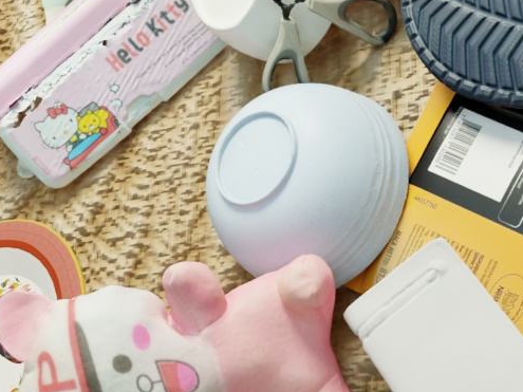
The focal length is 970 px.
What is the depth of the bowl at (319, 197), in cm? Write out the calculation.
Opposite edges: (334, 85), (335, 285)
Actual size: about 13.5 cm
Apparent size = sqrt((335 - 334)^2 + (285 - 85)^2) = 200 px
Distance = focal length * actual size / apparent size = 970 * 13.5 / 200 = 65.5 cm
